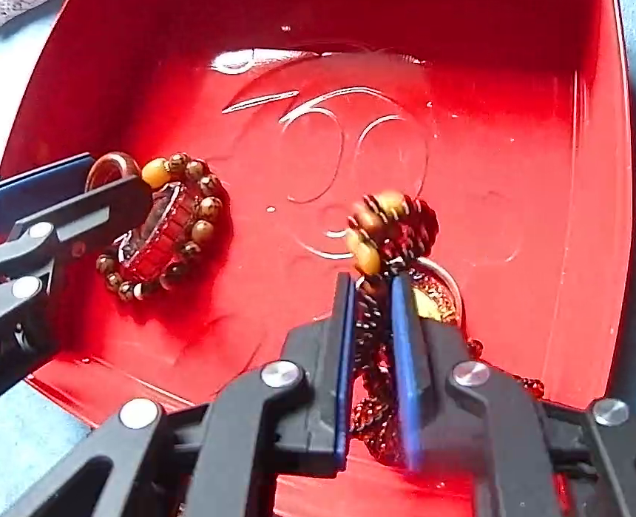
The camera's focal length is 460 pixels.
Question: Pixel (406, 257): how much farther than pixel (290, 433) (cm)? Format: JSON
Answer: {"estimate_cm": 5}

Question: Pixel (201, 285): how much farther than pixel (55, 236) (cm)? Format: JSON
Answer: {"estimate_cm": 10}

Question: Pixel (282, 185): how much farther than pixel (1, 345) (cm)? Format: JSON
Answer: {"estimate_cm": 13}

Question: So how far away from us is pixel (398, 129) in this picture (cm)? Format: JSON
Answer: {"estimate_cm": 19}

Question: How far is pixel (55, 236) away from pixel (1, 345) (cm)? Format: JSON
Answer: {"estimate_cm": 4}

